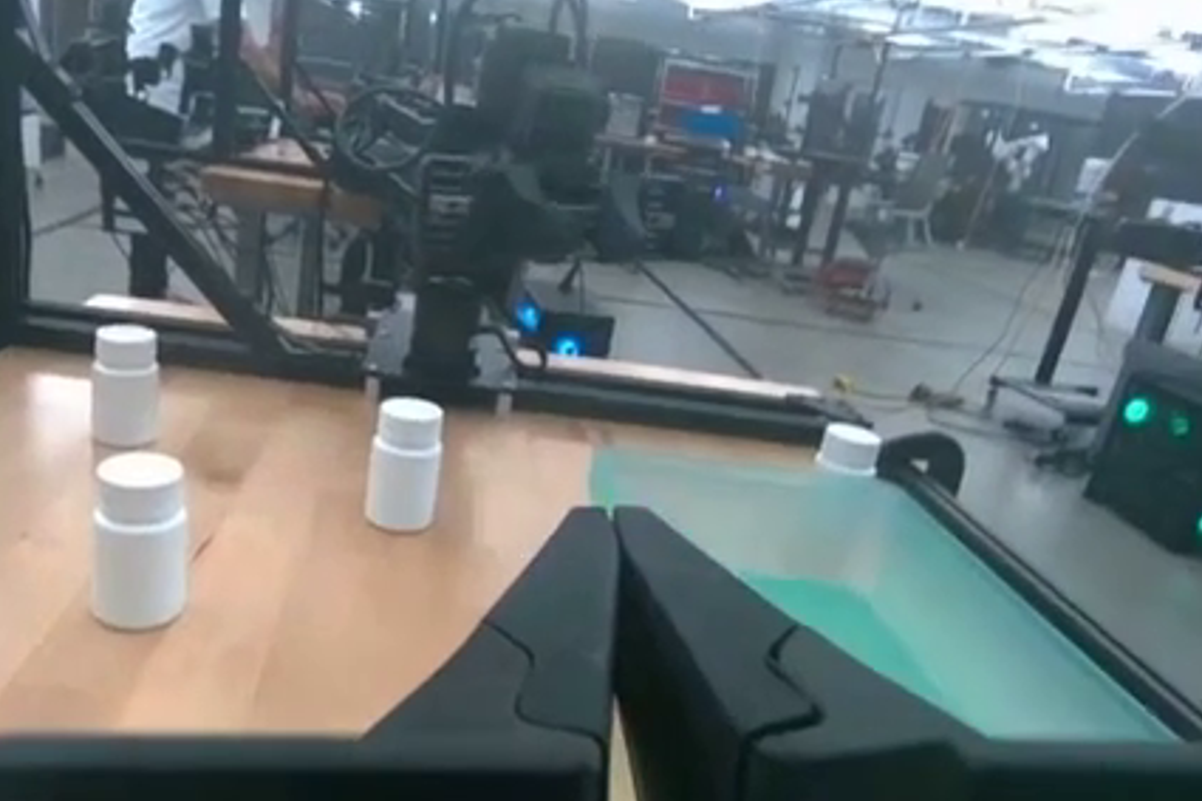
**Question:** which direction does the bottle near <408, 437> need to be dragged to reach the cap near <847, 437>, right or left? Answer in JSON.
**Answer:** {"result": "right"}

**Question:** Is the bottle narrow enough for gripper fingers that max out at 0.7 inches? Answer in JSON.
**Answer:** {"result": false}

